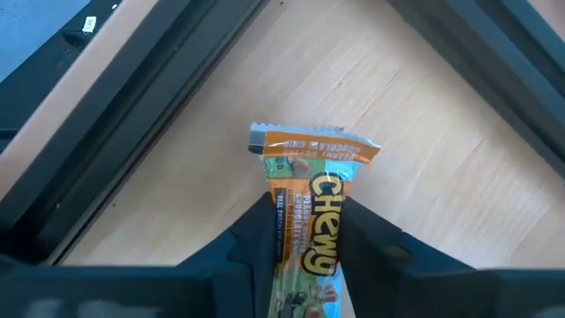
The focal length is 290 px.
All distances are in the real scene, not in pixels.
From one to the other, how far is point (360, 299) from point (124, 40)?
9.9 cm

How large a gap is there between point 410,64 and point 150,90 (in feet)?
0.29

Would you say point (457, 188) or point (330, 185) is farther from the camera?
point (457, 188)

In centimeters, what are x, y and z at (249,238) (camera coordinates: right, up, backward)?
(-0.8, -1.9, -6.8)

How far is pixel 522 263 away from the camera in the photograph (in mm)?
122

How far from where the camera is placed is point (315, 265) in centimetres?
8.9

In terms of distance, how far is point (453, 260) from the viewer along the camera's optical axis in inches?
2.38

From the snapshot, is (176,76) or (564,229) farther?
(564,229)

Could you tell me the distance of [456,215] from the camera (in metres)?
0.12

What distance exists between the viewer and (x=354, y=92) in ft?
0.34

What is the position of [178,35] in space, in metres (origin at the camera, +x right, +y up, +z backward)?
(-0.030, 0.036, -0.083)

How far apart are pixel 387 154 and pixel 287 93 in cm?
4.4

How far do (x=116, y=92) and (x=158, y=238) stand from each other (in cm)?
5.3

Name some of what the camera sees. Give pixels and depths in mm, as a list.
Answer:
- orange-and-green Chewy granola bar [311, 194]: 88 mm

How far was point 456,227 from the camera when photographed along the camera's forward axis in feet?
0.38

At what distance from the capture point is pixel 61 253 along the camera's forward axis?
9.6 centimetres

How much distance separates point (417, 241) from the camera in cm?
6.8
